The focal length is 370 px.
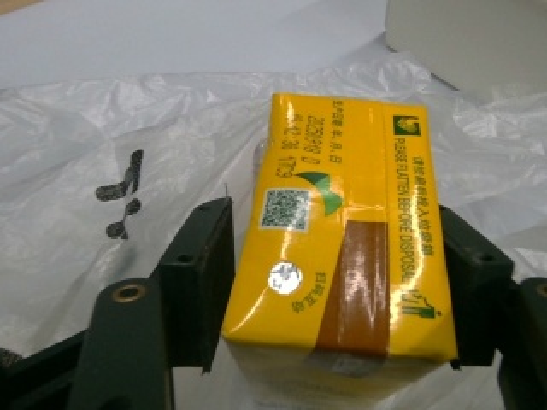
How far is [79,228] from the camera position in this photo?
19.0cm

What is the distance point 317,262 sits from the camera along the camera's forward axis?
2.86 inches

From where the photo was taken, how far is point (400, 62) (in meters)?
0.263

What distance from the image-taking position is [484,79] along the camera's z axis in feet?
0.759

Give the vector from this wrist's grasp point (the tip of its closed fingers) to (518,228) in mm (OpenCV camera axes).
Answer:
(117, 5, 77)

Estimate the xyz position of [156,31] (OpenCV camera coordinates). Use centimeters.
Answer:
(-9.5, -14.1, 30.2)

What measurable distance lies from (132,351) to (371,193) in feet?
0.179

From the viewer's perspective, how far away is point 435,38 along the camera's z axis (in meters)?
0.243

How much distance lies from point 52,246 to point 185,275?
0.147 meters

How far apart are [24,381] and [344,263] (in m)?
0.060

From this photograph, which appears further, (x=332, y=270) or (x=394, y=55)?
(x=394, y=55)

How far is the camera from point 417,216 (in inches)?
3.06

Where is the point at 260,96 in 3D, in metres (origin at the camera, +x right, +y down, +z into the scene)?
(-0.008, -0.069, 0.237)

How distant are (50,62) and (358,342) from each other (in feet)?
1.031

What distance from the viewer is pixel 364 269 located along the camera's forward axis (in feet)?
0.236

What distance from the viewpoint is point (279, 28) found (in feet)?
0.986

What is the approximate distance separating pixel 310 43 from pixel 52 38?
208 mm

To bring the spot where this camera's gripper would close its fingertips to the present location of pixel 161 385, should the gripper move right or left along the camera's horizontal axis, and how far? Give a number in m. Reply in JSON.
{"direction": "left", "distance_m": 0.027}

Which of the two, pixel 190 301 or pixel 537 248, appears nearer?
pixel 190 301

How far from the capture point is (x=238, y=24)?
305 millimetres

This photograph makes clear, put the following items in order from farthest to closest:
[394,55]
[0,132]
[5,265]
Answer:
[394,55] → [0,132] → [5,265]

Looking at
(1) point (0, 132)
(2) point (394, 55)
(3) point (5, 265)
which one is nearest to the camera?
(3) point (5, 265)

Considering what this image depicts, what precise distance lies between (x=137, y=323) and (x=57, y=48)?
30.9 cm

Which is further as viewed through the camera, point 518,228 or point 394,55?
point 394,55

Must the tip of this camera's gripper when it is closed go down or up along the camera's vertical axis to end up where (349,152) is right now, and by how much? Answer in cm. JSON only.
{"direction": "up", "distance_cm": 2.0}

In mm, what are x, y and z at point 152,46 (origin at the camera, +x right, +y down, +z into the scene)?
(-94, -124, 291)

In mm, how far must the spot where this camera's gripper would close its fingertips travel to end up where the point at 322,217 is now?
36
